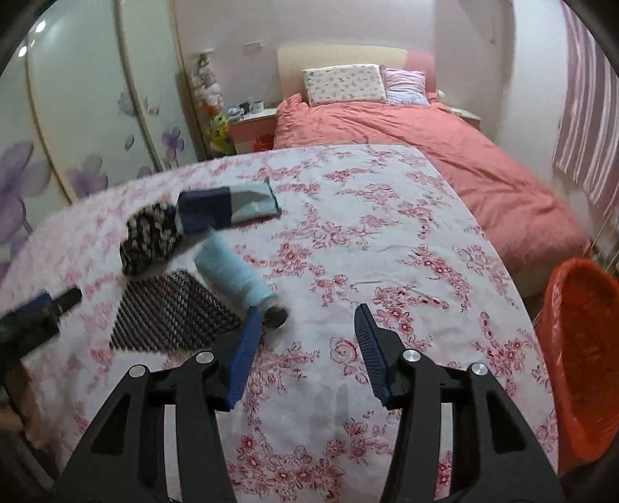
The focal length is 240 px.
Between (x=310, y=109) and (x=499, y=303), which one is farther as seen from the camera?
(x=310, y=109)

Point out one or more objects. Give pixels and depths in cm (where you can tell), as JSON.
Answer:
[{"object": "black mesh mat", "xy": [170, 317]}, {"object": "floral bedsheet", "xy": [387, 240], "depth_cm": 21.1}, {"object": "light blue tube", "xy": [232, 271], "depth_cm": 15.8}, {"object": "orange bag", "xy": [584, 348]}, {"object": "dark cap", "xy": [276, 316], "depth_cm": 15.5}]

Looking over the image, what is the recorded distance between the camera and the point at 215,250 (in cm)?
16.6

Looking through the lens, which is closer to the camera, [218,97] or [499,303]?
[499,303]

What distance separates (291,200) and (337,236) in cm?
8.0

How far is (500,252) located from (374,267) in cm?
57.8

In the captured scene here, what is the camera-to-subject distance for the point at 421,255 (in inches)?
7.68

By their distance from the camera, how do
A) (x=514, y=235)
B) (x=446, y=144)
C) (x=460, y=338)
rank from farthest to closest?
(x=446, y=144), (x=514, y=235), (x=460, y=338)

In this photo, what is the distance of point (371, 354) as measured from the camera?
0.089 meters

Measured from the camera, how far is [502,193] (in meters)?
0.685

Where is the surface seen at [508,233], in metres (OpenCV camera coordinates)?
(0.602, -0.054, 0.532)

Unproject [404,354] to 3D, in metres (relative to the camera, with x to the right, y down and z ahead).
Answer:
(0.034, 0.037, 0.075)

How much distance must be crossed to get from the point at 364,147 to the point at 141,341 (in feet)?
1.324

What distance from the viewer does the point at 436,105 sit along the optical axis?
1602mm

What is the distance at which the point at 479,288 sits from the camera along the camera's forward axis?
16.3 centimetres

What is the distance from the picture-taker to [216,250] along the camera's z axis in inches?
6.52

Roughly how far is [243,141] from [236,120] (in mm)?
204

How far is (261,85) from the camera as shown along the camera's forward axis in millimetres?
1746
